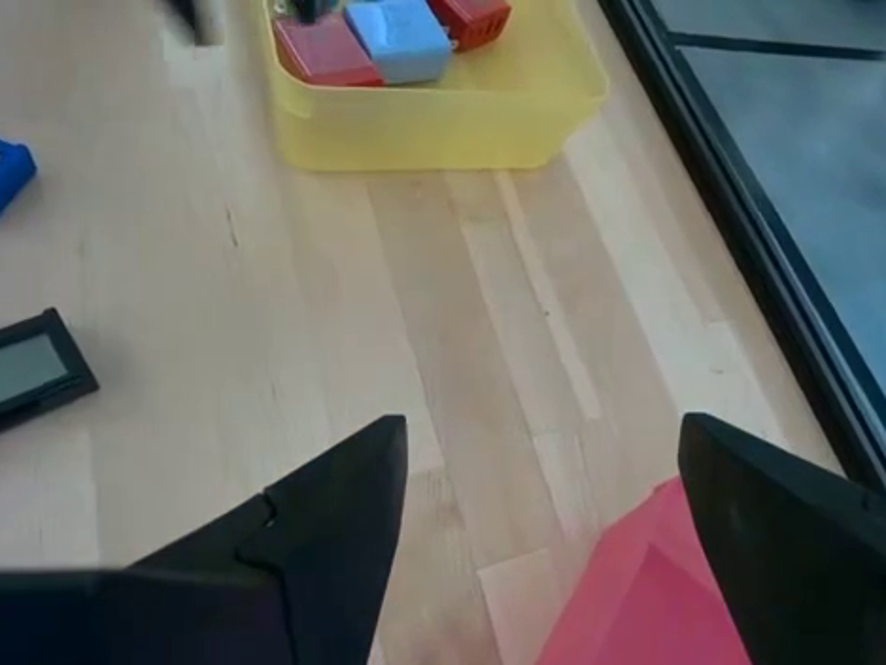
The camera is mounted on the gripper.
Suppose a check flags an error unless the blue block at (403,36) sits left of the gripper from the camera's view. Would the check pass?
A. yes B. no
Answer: A
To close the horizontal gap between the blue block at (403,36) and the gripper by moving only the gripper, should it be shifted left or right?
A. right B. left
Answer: B
